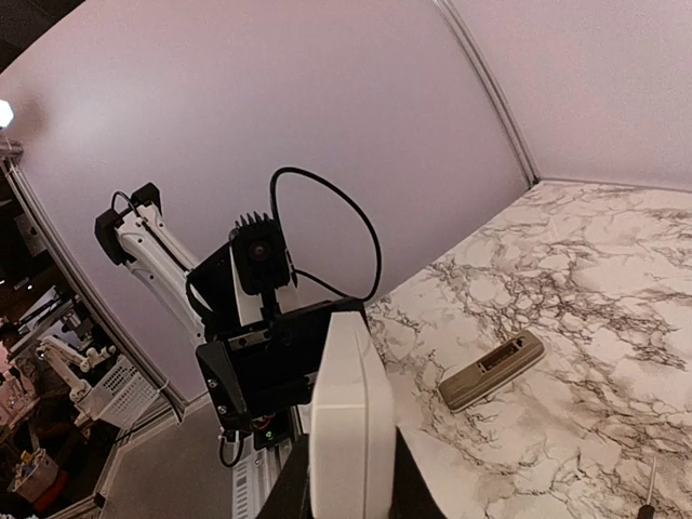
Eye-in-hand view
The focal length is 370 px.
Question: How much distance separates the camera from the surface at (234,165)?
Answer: Roughly 71.3 centimeters.

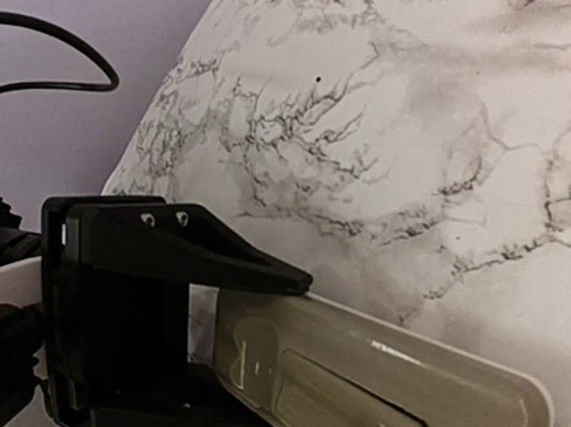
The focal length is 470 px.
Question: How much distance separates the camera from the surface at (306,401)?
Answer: Roughly 13.2 centimeters.

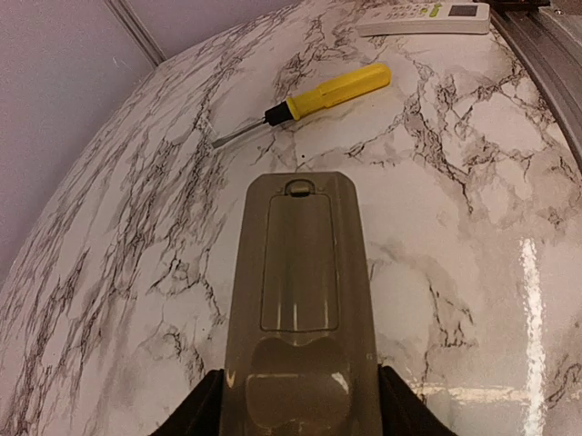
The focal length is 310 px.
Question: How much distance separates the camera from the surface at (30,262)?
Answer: Roughly 33.6 centimeters.

